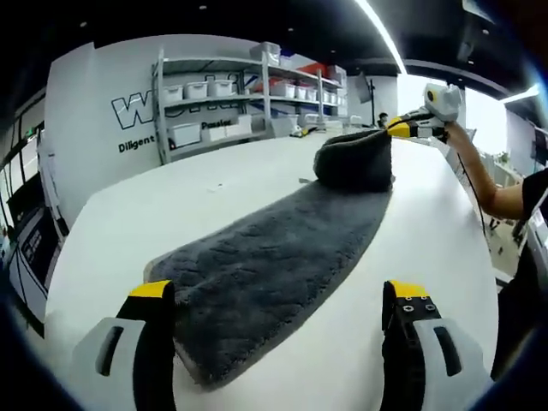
What distance is pixel 216,119 from the camera at?
A) 4.08 meters B) 2.50 meters
B) 2.50 meters

depth of pixel 372,210
A) 0.27 meters B) 0.41 meters C) 0.12 meters D) 0.18 meters
A) 0.27 meters

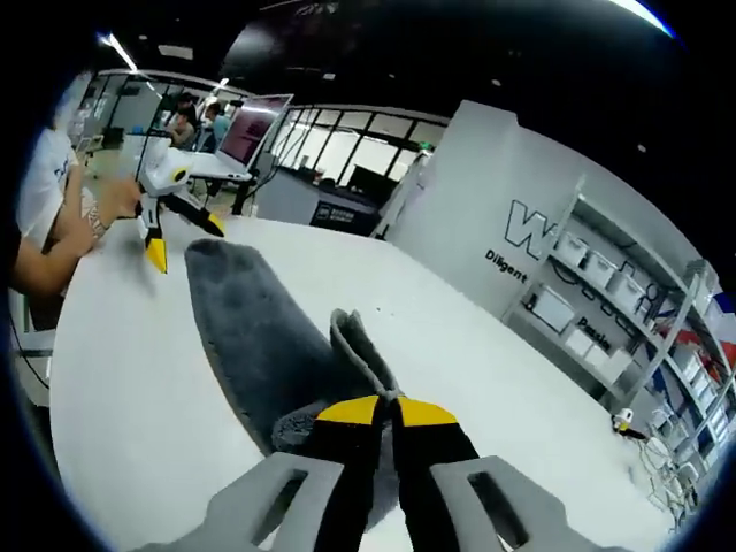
What distance is pixel 290,208 from the camera at?
A) 0.84 meters B) 2.31 meters C) 0.51 meters D) 1.40 meters
B) 2.31 meters

depth of pixel 252,154
A) 0.31 meters B) 0.20 meters C) 0.76 meters D) 0.49 meters
D) 0.49 meters

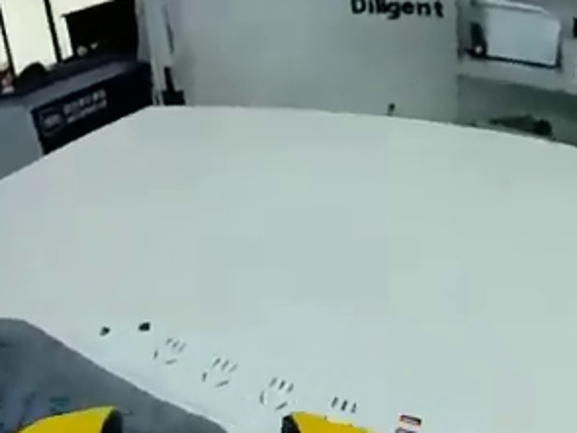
What distance is pixel 374,316 from the camera at?
A) 0.30 meters B) 0.17 meters C) 0.10 meters
A) 0.30 meters

depth of pixel 22,46
A) 2.13 meters B) 3.62 meters
B) 3.62 meters

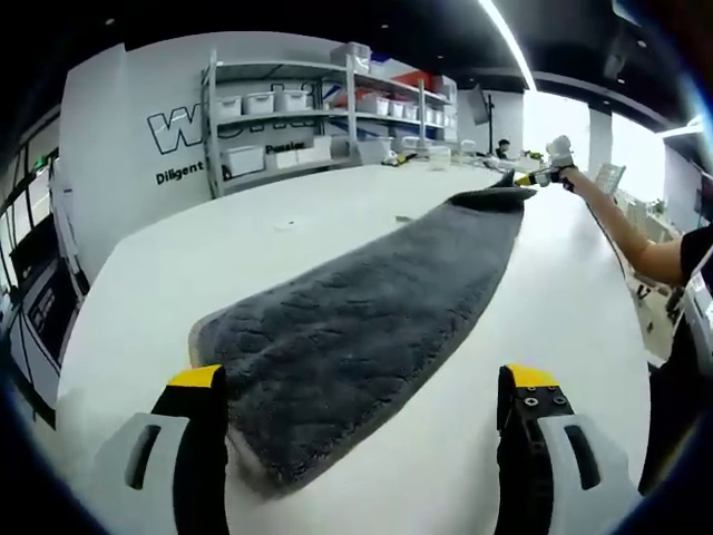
What distance is pixel 533,204 from the camera at?
A) 0.16 meters B) 0.57 meters C) 0.37 meters D) 0.25 meters
B) 0.57 meters

depth of pixel 280,360
A) 0.14 meters B) 0.31 meters
A) 0.14 meters

